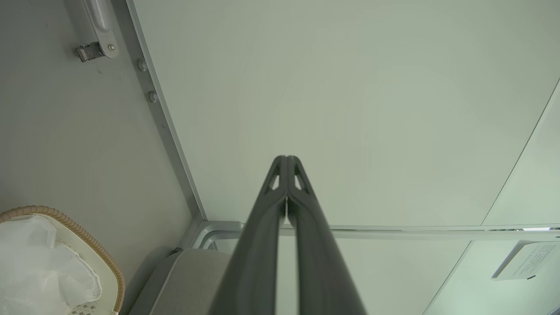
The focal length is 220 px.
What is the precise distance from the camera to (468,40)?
1.565ft

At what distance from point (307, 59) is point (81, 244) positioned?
1.984 feet

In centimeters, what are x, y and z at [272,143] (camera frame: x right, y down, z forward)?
(-2.7, -2.7, 70.0)

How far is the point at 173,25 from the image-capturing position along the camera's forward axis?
541 millimetres

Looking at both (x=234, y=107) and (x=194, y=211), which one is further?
(x=194, y=211)

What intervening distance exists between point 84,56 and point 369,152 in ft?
2.473

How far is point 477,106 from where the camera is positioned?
548 mm

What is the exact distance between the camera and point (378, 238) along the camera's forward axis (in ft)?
2.791

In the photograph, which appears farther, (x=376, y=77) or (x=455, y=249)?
(x=455, y=249)

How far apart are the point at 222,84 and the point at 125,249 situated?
0.540 metres

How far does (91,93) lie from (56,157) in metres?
0.155

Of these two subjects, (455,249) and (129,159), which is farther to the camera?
(455,249)

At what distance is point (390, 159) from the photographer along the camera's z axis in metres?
0.686

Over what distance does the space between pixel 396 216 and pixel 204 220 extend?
78.6 centimetres

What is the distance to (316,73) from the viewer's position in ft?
1.884

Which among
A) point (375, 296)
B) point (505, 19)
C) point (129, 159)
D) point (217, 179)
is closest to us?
point (505, 19)

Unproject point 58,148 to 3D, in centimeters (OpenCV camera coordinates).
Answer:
(-44.3, -0.7, 40.6)

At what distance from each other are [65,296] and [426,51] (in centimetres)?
91.7

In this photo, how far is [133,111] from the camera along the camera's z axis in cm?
58.6

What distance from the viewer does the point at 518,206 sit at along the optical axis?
68.3 cm

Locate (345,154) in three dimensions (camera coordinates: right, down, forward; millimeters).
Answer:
(210, 10, 699)

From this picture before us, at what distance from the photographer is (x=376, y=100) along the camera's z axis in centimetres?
59.9

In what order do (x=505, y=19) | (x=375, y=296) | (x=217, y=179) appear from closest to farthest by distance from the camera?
(x=505, y=19) < (x=217, y=179) < (x=375, y=296)
